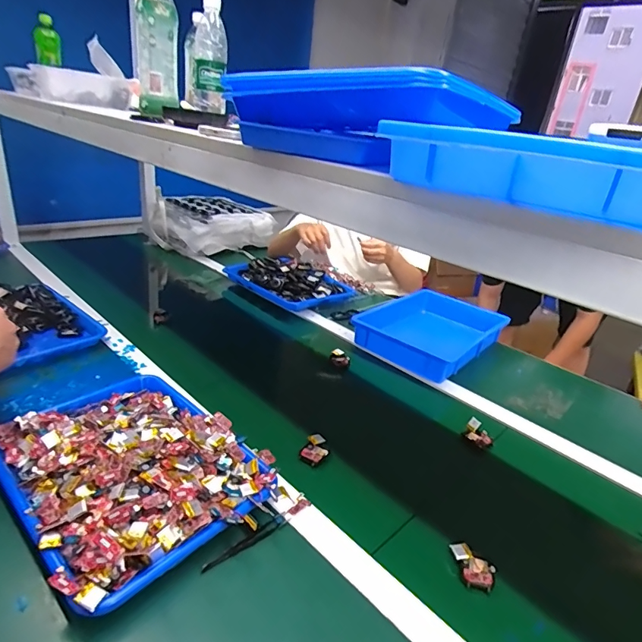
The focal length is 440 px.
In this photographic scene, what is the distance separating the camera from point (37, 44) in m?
1.114

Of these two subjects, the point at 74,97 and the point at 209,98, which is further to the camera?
the point at 74,97

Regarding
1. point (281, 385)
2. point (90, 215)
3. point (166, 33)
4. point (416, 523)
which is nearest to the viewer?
point (416, 523)

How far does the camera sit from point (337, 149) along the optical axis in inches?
16.82

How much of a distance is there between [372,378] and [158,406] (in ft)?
1.596

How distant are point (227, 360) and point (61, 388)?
115.4cm

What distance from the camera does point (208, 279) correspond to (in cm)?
139.6

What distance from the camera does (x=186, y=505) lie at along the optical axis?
1.562 ft

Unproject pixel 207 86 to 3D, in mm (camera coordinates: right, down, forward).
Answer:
(-215, -445, 834)

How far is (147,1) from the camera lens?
0.634 m

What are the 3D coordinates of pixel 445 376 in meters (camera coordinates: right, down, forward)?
(0.240, 0.106, 0.851)

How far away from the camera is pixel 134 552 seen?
0.435 meters

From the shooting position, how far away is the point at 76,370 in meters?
0.786

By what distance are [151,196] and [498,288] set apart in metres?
1.324

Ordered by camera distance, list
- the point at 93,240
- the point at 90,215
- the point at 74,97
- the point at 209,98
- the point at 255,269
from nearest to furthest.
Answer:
the point at 209,98 → the point at 74,97 → the point at 255,269 → the point at 93,240 → the point at 90,215

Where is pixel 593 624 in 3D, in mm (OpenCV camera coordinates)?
(653, 727, 1053)

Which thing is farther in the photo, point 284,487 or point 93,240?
point 93,240

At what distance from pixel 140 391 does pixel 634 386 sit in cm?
224.3

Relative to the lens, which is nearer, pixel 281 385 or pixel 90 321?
pixel 90 321

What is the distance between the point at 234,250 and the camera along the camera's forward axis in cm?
146.6

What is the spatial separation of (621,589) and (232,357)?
1.448 metres

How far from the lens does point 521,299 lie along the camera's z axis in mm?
1811

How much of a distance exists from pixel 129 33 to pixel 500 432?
115.5 cm
